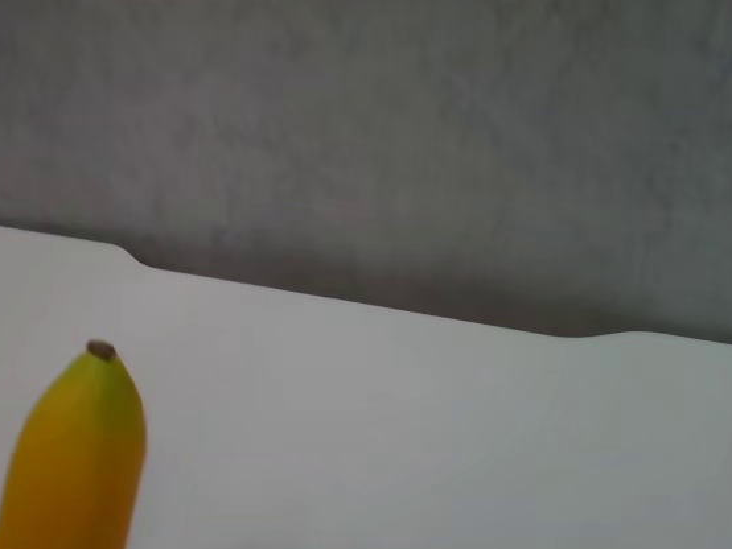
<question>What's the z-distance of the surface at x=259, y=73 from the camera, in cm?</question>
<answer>about 53.6 cm</answer>
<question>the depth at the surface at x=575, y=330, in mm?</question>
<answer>about 547 mm</answer>
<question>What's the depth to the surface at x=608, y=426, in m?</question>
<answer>about 0.438 m</answer>
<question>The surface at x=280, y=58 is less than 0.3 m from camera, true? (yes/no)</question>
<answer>no</answer>
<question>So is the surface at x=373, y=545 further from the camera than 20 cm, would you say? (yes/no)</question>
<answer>yes</answer>
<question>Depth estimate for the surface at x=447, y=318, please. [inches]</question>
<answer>about 21.3 in</answer>
